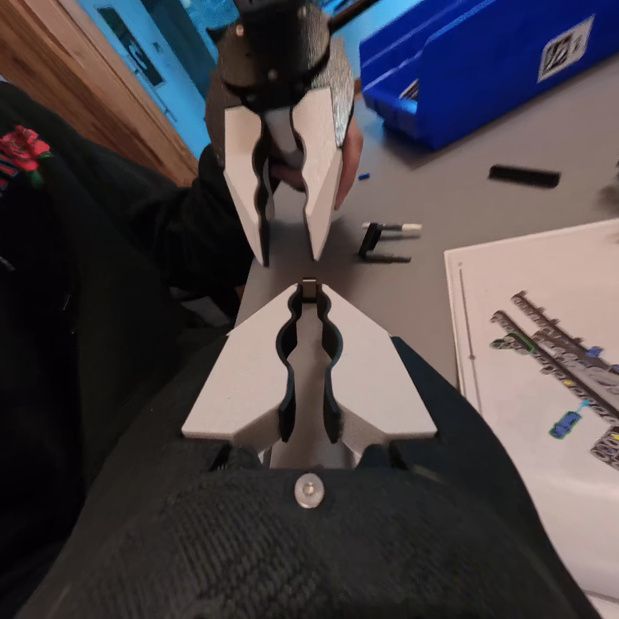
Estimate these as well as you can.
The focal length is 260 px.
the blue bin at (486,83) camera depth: 26.1cm
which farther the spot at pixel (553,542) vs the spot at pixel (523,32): The spot at pixel (523,32)
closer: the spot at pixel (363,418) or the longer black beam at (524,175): The spot at pixel (363,418)
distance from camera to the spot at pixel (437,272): 20.6cm
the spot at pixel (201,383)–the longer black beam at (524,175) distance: 28.6cm
